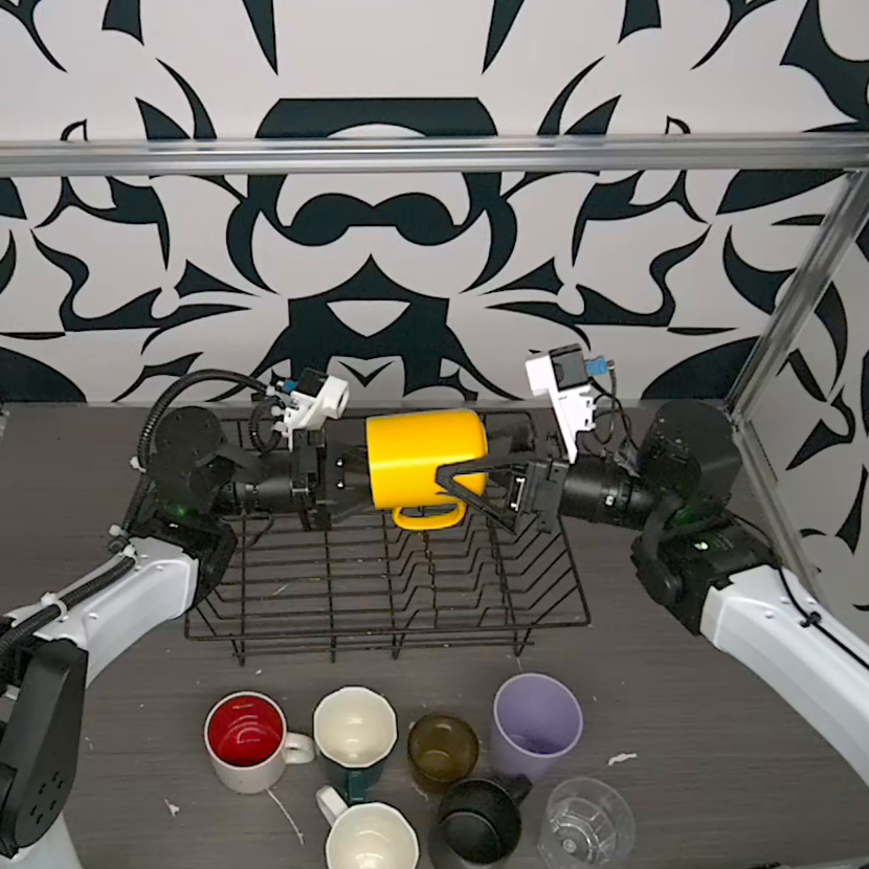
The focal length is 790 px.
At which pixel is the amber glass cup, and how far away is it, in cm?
(443, 752), 87.6 cm
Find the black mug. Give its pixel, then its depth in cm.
(472, 839), 82.9 cm
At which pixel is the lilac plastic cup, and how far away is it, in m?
(536, 714), 0.814 m
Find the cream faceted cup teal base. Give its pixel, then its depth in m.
(356, 733), 0.878 m
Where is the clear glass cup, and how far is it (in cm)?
(588, 826), 83.2 cm
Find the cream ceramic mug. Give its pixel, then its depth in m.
(372, 849), 0.811 m
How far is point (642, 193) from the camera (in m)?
1.018
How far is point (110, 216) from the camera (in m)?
1.034
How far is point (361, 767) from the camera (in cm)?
77.3
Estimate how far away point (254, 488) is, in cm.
71.1
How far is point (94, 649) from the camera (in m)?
0.551
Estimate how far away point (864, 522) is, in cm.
100.6
